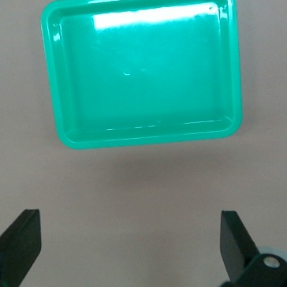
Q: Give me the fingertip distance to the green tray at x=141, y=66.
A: approximately 16.3 in
